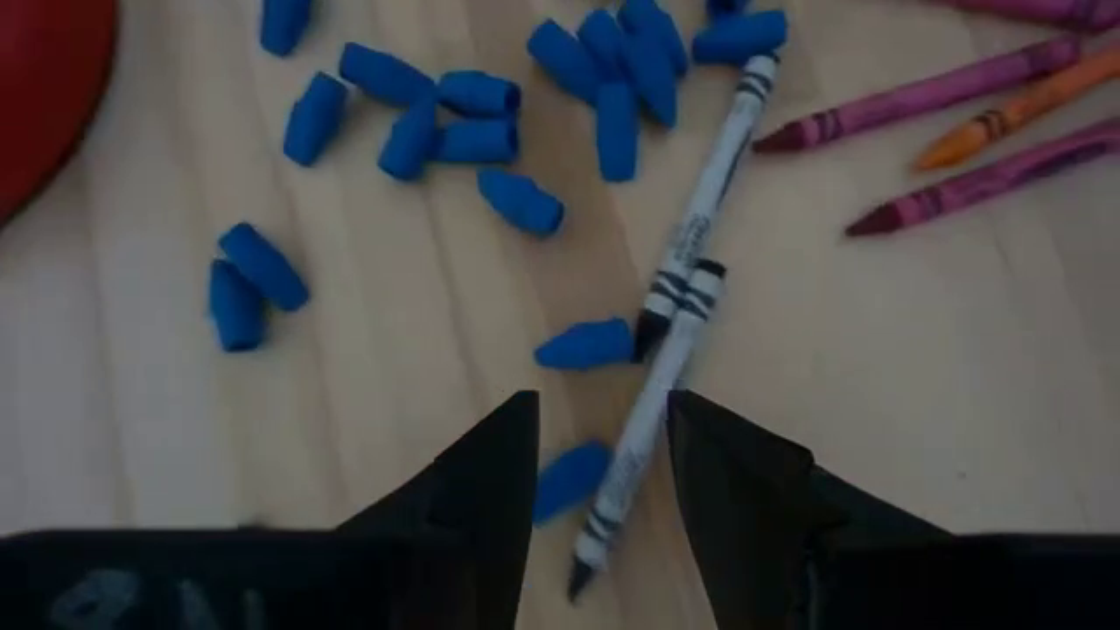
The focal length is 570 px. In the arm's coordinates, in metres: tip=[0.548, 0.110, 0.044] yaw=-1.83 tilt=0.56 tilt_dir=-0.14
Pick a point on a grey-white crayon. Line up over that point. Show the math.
Grey-white crayon: at (634, 445)
Going straight down, the gripper lands at: (615, 424)
Gap right in the image ~ 0.004 m
Gap up in the image ~ -0.005 m
Image right, in the arm's axes = (cos(yaw), sin(yaw)) = (cos(-1.83), sin(-1.83)) = (-0.256, -0.967)
Image up, in the arm's axes = (-sin(yaw), cos(yaw)) = (0.967, -0.256)
Move = gap right * image right + gap up * image up = 0.004 * (-0.256, -0.967) + (-0.005) * (0.967, -0.256) = (-0.006, -0.003) m
Goal = tip + move = (0.548, 0.110) + (-0.006, -0.003) = (0.542, 0.107) m
Distance to move = sqrt((-0.006)**2 + (-0.003)**2) = 0.007 m
Lined up before the move (within 0.02 m)? 0.007 < 0.02, so yes
